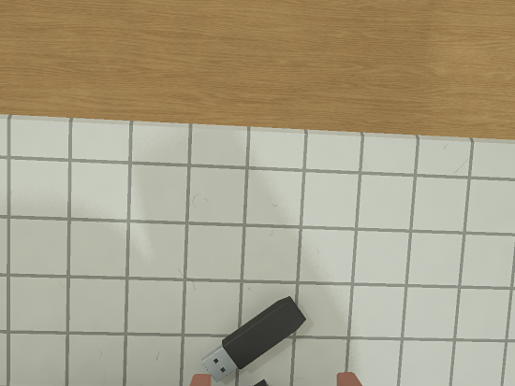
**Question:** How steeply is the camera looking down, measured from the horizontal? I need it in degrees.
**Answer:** Approx. 82°

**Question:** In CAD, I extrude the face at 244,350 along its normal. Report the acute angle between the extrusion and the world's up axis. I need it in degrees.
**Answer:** Approx. 0°

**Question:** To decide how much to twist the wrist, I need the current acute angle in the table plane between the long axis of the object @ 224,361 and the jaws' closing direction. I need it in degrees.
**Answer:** Approx. 34°

